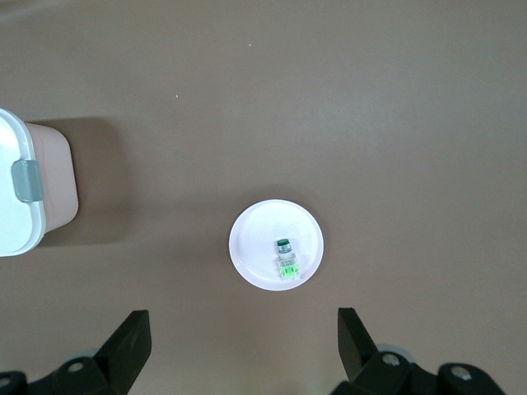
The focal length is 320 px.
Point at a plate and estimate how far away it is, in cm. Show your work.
Location: (269, 221)
Edge pixels: (229, 245), (323, 245)
Apparent span = 323 - 229 = 94 px
True span ≈ 18.5 cm
Distance = focal length * true span / apparent span = 320 * 18.5 / 94 = 63.0 cm
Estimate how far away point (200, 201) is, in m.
0.640
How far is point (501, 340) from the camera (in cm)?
64.2
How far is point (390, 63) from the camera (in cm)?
57.8
